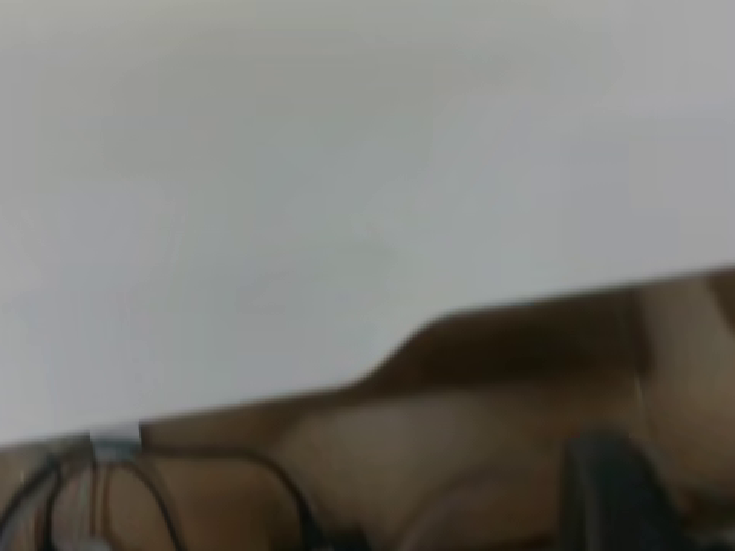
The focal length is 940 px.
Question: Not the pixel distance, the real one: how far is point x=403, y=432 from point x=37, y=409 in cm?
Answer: 56.2

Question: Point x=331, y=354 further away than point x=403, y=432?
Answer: no

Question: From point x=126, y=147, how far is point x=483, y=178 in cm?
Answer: 17.1

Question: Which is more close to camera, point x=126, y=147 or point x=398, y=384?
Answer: point x=126, y=147

